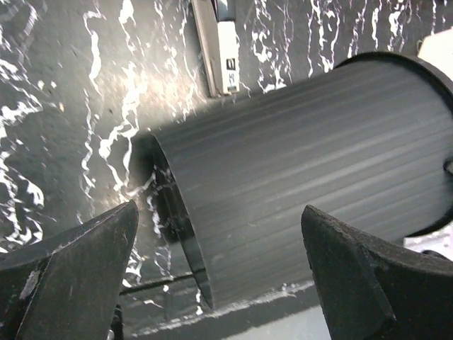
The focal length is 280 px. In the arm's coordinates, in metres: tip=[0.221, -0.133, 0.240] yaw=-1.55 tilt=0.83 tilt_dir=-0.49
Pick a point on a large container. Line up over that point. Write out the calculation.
Large container: pixel (352, 142)
Going straight down, the gripper lands at: (172, 181)
Gap right in the image ≈ 0.145 m
Gap up in the image ≈ 0.029 m
Image right, in the arm's axes = (cos(yaw), sin(yaw)) = (cos(-1.55), sin(-1.55)) = (0.021, -1.000)
Image up, in the arm's axes = (-sin(yaw), cos(yaw)) = (1.000, 0.021)
Move = gap right × image right + gap up × image up = 0.145 × (0.021, -1.000) + 0.029 × (1.000, 0.021) = (0.032, -0.144) m
Target = tip + move = (0.221, -0.133) + (0.032, -0.144) = (0.253, -0.277) m
Distance to move = √(0.032² + (-0.144)²) = 0.148 m
Lined up already (within 0.02 m)? 0.148 ≥ 0.02, so no
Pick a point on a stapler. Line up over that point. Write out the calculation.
Stapler: pixel (214, 14)
Going straight down, the gripper lands at: (172, 181)
Gap right in the image ≈ 0.085 m
Gap up in the image ≈ 0.167 m
Image right, in the arm's axes = (cos(yaw), sin(yaw)) = (cos(-1.55), sin(-1.55)) = (0.021, -1.000)
Image up, in the arm's axes = (-sin(yaw), cos(yaw)) = (1.000, 0.021)
Move = gap right × image right + gap up × image up = 0.085 × (0.021, -1.000) + 0.167 × (1.000, 0.021) = (0.169, -0.081) m
Target = tip + move = (0.221, -0.133) + (0.169, -0.081) = (0.390, -0.214) m
Distance to move = √(0.169² + (-0.081)²) = 0.187 m
Lined up already (within 0.02 m)? 0.187 ≥ 0.02, so no
